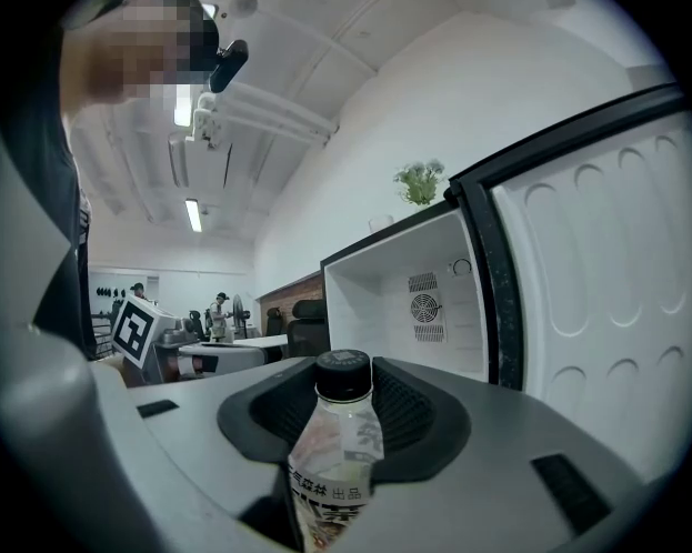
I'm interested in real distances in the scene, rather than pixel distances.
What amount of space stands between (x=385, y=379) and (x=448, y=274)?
1.381 ft

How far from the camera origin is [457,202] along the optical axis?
0.696 ft

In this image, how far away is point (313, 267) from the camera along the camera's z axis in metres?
1.649

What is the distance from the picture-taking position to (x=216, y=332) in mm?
2757

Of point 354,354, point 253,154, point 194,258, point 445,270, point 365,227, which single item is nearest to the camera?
point 354,354

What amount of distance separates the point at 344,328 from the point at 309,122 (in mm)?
2042

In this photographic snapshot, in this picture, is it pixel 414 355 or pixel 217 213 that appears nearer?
pixel 414 355

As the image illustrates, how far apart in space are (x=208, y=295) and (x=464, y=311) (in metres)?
5.079

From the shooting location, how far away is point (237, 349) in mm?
172

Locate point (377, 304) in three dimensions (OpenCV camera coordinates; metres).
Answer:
(0.110, 0.101, 0.583)

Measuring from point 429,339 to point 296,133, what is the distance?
83.04 inches

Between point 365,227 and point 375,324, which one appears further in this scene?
point 365,227

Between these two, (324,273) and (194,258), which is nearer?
(324,273)

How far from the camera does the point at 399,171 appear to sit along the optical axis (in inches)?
19.01

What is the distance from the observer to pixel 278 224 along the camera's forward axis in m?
2.720

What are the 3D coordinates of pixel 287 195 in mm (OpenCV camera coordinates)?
(-946, -1291, 2457)

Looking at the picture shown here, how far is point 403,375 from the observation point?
76 millimetres

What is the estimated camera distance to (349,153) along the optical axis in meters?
1.245

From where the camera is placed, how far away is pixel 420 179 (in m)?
0.453

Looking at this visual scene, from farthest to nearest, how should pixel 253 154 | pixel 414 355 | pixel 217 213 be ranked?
pixel 217 213 → pixel 253 154 → pixel 414 355

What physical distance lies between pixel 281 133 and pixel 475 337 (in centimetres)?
216.7

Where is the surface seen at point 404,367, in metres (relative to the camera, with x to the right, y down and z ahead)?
(0.033, 0.051, 0.085)

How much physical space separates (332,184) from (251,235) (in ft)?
12.844
